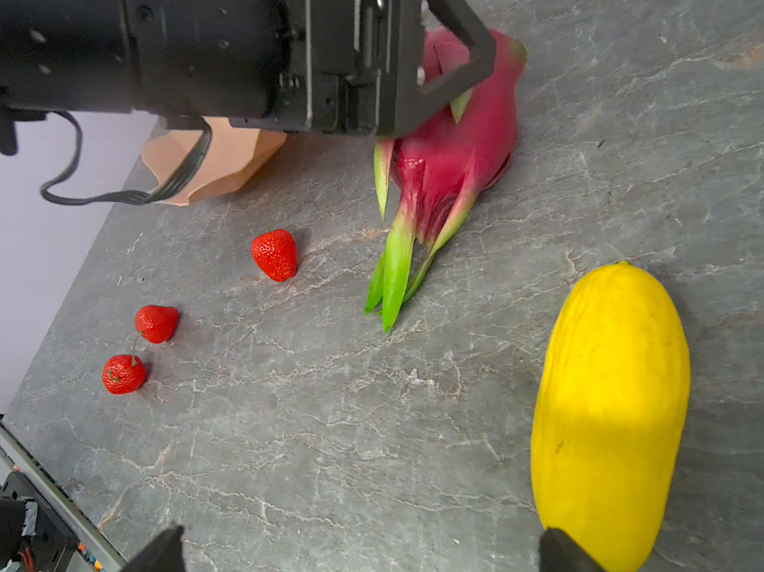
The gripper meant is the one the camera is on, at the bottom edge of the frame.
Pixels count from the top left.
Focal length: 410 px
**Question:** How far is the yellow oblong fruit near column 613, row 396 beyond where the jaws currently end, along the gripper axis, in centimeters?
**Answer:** I'd say 6.1cm.

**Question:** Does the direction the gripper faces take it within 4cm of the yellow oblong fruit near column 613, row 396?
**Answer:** nope

